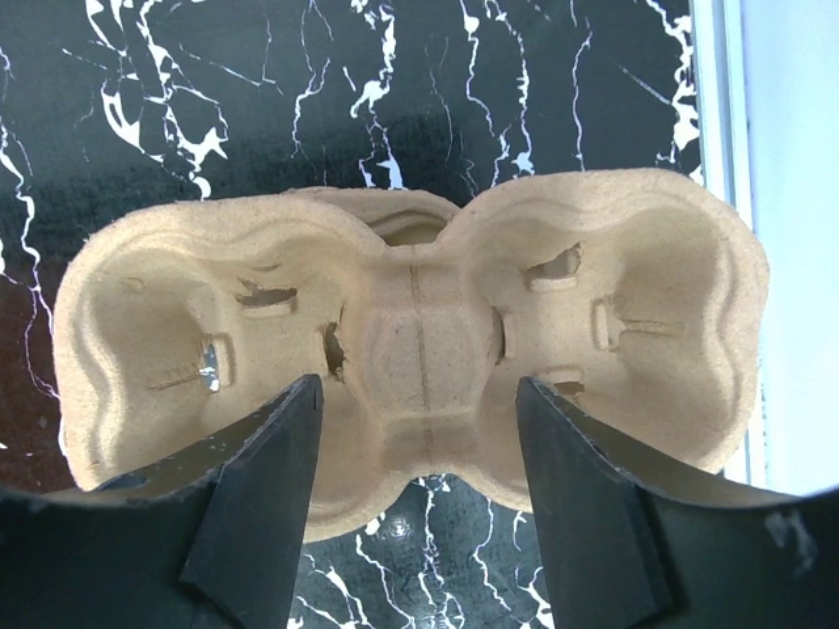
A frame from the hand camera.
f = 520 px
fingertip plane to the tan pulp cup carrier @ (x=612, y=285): 5.4 cm.
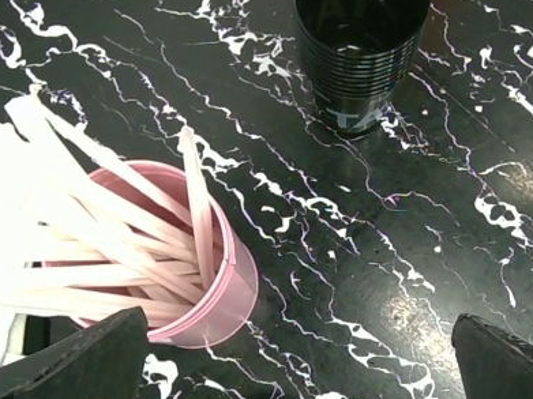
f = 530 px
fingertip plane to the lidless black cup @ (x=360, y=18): 32.1 cm.
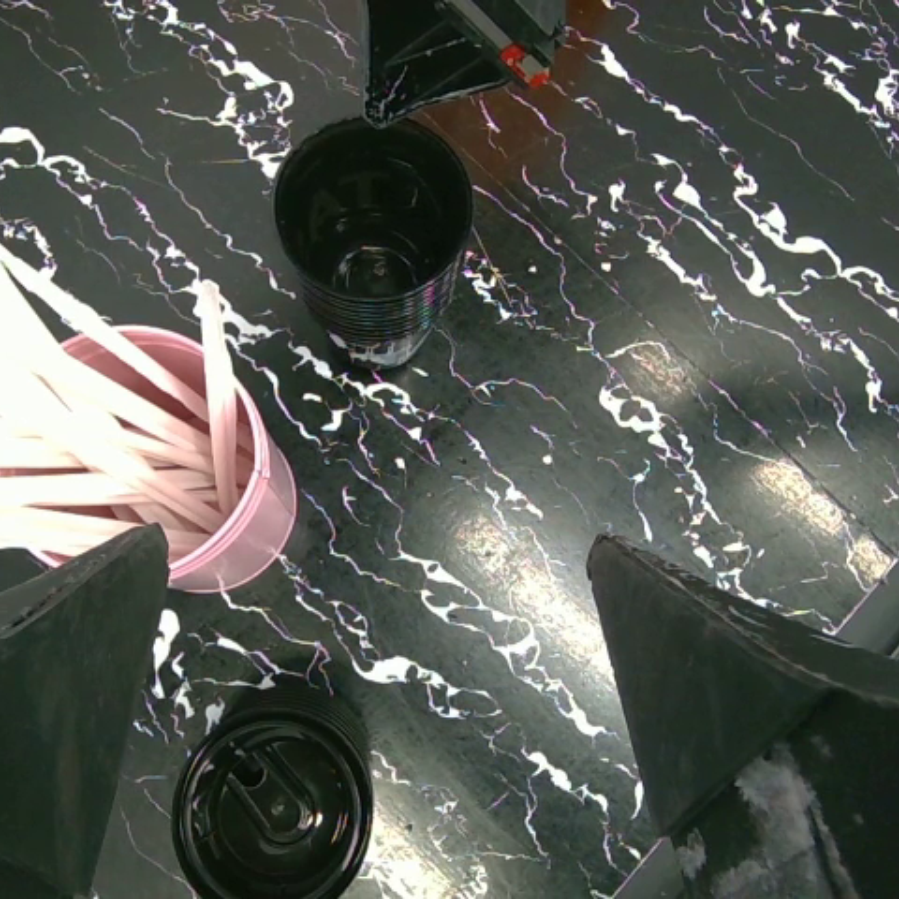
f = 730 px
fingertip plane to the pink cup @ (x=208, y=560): 7.5 cm.
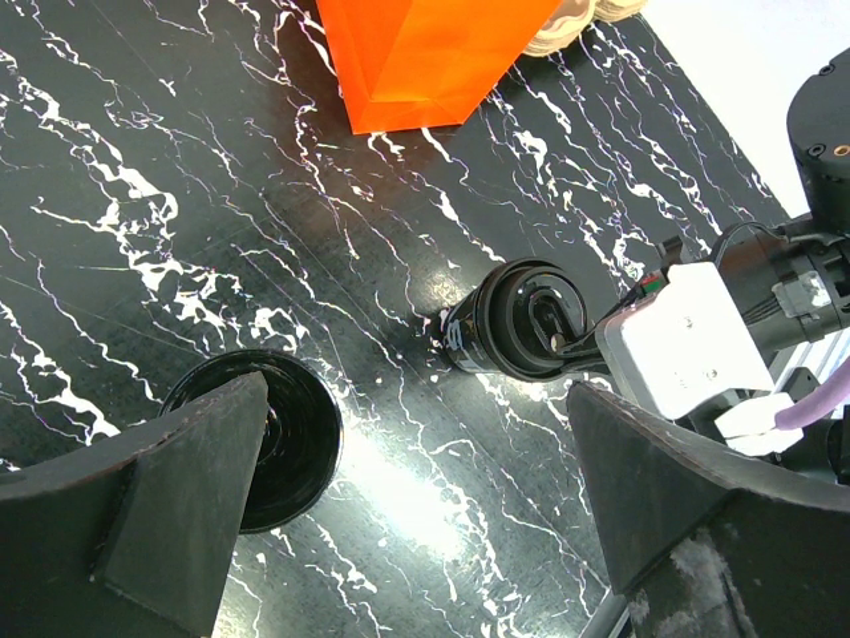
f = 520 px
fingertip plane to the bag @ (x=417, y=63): 29.8 cm.
